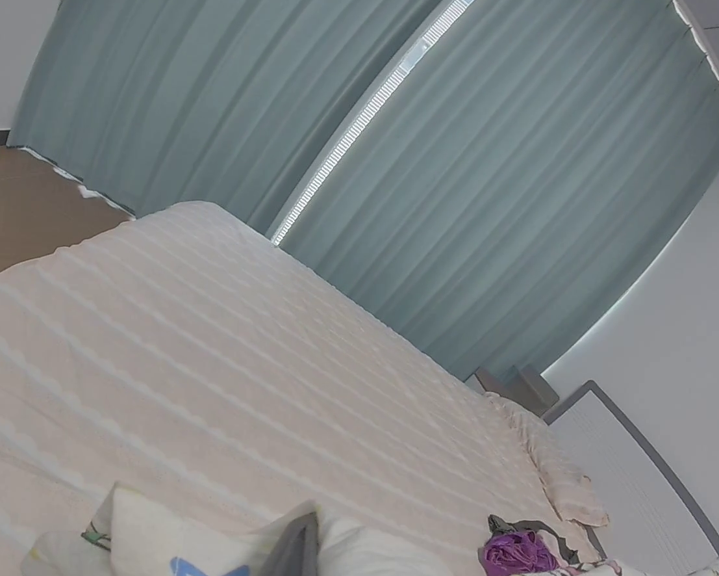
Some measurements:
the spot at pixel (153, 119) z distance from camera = 1.35 metres.
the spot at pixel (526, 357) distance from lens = 1.95 metres.
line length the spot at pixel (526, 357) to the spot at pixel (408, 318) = 0.84 metres.
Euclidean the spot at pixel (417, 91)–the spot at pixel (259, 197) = 0.83 metres.
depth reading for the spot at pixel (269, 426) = 0.46 metres.
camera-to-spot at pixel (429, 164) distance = 1.50 metres.
